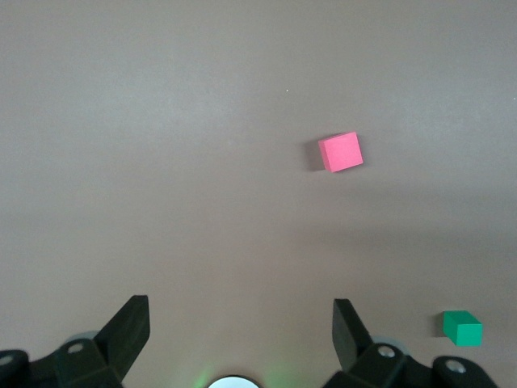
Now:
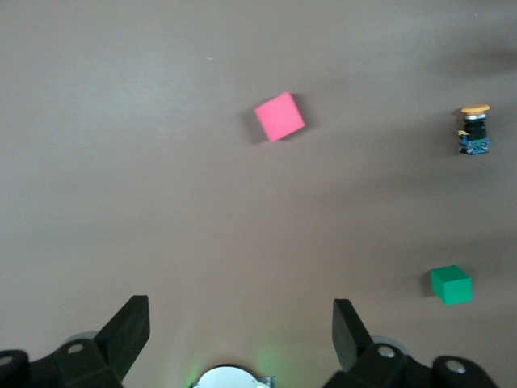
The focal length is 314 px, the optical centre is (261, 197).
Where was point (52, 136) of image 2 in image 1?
[127, 130]
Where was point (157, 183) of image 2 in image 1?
[213, 191]
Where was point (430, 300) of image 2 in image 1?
[439, 340]
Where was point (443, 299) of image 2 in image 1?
[454, 340]
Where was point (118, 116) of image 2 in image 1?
[193, 124]
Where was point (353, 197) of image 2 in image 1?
[387, 233]
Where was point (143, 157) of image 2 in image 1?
[206, 164]
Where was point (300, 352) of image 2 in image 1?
[310, 374]
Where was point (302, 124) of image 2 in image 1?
[361, 162]
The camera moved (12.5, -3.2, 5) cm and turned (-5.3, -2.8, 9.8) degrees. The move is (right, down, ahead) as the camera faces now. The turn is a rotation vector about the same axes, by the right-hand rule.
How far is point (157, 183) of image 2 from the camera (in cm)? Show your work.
In image 1: (213, 191)
Lens distortion: small
With the camera's turn undone = (213, 191) rotated by (5.3, 2.8, -9.8) degrees = (226, 169)
Shift in x = 226 - 157 = 69 px
Pixels from centre = 226 - 261 = -35 px
Depth = (focal length * move right - pixels from centre * move ahead) / shift = (314 * 12.5 - (-35) * 5) / 69 = (3925 - (-175)) / 69 = 4100 / 69 = 59.4 cm
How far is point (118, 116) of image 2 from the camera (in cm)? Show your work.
In image 1: (193, 124)
Lens distortion: small
With the camera's turn undone = (193, 124) rotated by (5.3, 2.8, -9.8) degrees = (193, 105)
Shift in x = 193 - 118 = 75 px
Pixels from centre = 193 - 261 = -68 px
Depth = (focal length * move right - pixels from centre * move ahead) / shift = (314 * 12.5 - (-68) * 5) / 75 = (3925 - (-340)) / 75 = 4265 / 75 = 56.9 cm
